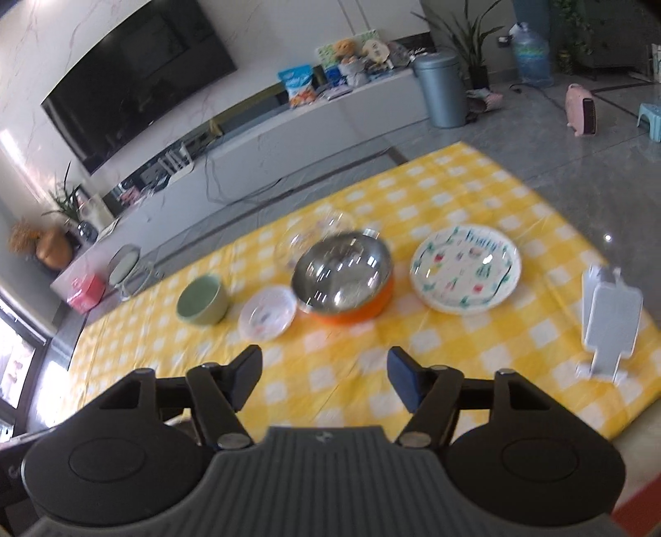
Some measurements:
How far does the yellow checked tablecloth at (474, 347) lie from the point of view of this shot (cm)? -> About 30.1 centimeters from the camera.
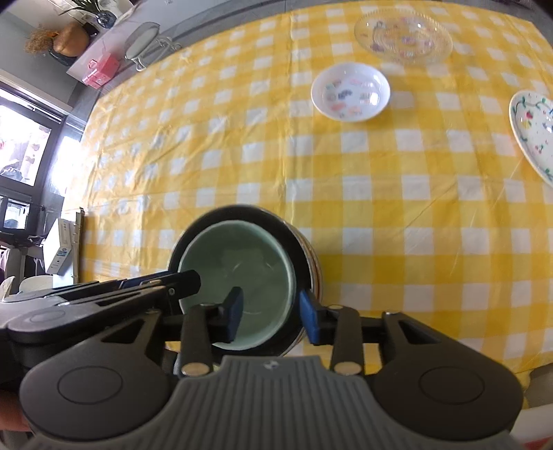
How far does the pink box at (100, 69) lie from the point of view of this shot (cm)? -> About 132.3 centimeters from the camera.
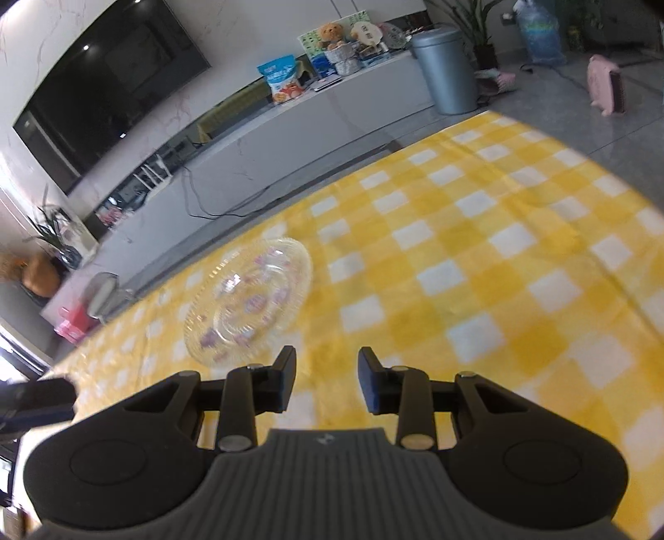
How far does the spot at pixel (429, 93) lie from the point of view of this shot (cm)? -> About 127.3 centimeters from the camera.
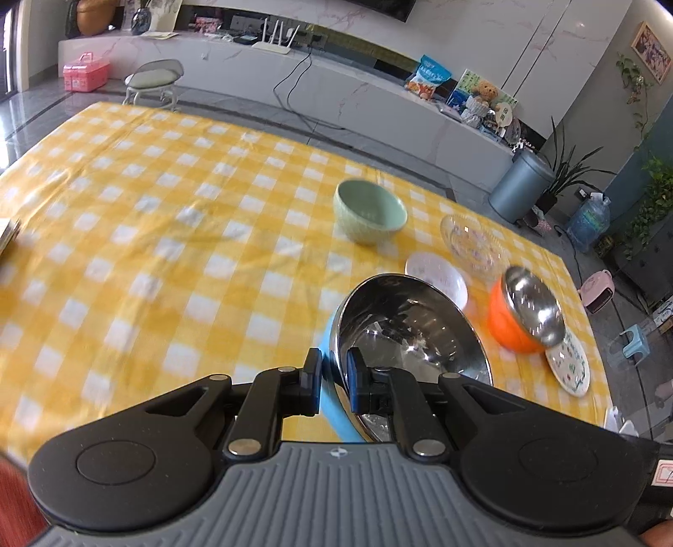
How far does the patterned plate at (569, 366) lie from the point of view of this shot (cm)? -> About 40.2 centimeters from the camera.
